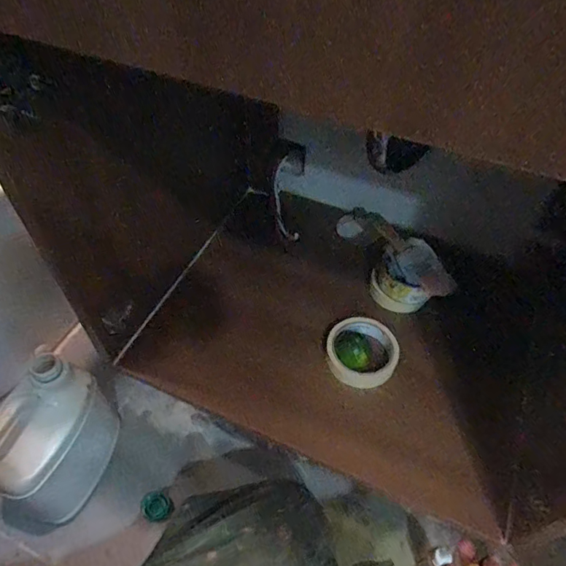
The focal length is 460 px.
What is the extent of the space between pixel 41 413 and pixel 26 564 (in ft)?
0.829

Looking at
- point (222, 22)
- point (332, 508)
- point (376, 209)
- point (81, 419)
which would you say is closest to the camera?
point (222, 22)

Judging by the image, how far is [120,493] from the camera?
0.724 metres

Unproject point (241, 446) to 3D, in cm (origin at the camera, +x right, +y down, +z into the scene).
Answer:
(-7.1, 27.6, 76.9)

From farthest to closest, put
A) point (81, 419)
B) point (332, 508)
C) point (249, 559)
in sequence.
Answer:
point (332, 508), point (81, 419), point (249, 559)

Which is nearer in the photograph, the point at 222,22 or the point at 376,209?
the point at 222,22

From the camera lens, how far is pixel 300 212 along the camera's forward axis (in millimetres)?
760

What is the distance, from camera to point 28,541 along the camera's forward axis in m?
0.673

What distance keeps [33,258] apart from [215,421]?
1.282 feet

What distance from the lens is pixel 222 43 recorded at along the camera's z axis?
43.5 cm

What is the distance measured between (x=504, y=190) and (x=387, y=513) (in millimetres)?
500

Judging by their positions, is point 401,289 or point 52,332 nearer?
point 401,289

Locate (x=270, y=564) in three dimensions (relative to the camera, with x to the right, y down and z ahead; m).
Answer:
(-0.013, 0.297, 0.481)

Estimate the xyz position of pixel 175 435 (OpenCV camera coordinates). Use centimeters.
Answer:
(-18.4, 26.1, 78.0)

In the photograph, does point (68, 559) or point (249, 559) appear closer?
point (249, 559)

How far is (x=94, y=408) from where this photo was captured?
25.41 inches

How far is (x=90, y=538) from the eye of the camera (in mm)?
683

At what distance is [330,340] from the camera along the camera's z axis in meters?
0.607

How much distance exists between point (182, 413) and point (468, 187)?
586 millimetres

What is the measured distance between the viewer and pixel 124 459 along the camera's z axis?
75.3 cm

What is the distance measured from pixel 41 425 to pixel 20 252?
22.5 centimetres

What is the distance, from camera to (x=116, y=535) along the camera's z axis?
688 millimetres

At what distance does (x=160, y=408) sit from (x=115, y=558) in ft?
0.745
